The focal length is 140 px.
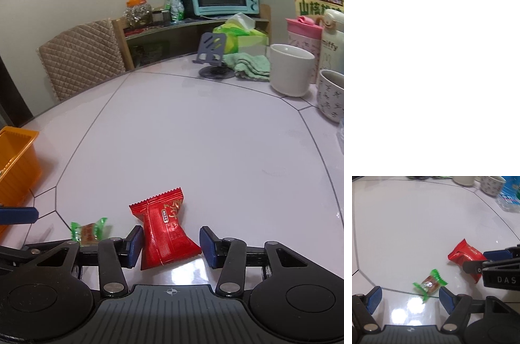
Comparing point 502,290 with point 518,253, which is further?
point 502,290

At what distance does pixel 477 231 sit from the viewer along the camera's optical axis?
0.287m

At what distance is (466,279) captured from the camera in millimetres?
218

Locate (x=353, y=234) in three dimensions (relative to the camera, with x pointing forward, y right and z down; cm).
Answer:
(23.3, -16.5, -5.1)

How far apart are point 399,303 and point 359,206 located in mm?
265

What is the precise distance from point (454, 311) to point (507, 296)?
7.07 inches

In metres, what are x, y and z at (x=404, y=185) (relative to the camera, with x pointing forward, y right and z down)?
(0.361, -0.090, -0.228)

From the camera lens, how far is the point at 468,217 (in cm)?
30.9

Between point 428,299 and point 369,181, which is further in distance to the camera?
point 369,181

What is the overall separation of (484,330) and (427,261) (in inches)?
6.86

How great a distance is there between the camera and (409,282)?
20.1 centimetres

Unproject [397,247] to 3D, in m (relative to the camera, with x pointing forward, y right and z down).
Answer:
(0.232, -0.067, -0.022)

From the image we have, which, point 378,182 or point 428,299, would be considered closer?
point 428,299

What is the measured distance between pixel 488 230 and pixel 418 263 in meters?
0.187

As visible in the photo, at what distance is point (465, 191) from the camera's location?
0.389 metres

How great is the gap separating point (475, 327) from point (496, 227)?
0.304 meters

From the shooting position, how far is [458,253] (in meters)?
0.212

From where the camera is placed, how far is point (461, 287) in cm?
20.9

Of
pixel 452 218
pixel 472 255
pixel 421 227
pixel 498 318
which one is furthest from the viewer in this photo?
pixel 452 218

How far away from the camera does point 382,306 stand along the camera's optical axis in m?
0.172

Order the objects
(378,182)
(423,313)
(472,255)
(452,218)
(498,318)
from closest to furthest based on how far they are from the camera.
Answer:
(498,318) < (423,313) < (472,255) < (452,218) < (378,182)

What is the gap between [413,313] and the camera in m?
0.176

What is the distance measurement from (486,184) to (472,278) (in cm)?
32.8
